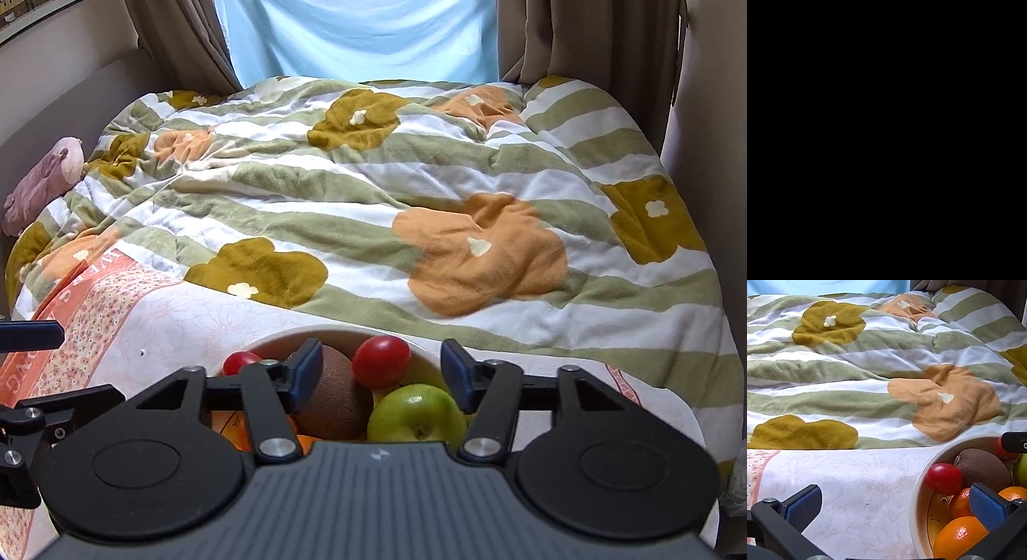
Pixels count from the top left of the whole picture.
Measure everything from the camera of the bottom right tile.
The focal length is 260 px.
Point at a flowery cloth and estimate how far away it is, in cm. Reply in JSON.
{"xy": [848, 475], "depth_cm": 28.6}
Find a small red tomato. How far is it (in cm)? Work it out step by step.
Position in the image: (943, 478)
Edge pixels: (927, 470), (961, 486)
Apparent size = sqrt((961 - 927)^2 + (486 - 470)^2) = 38 px
Physical size: about 3.7 cm
Distance from the camera = focal length * physical size / apparent size = 260 * 3.7 / 38 = 25.3 cm
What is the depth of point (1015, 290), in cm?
108.4
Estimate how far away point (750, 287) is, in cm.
111.8
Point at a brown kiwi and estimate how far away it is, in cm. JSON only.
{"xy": [982, 471], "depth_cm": 24.7}
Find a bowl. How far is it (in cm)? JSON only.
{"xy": [920, 500], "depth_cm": 24.0}
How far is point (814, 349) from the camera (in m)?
0.75
